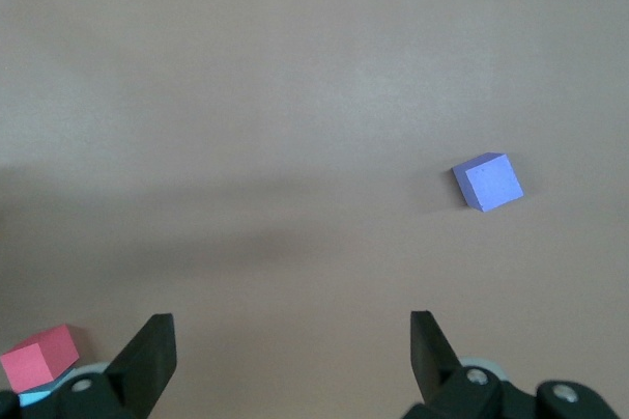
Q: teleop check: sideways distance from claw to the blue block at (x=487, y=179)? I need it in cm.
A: Right by 23.2 centimetres.
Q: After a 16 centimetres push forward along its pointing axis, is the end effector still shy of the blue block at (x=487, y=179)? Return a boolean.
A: True
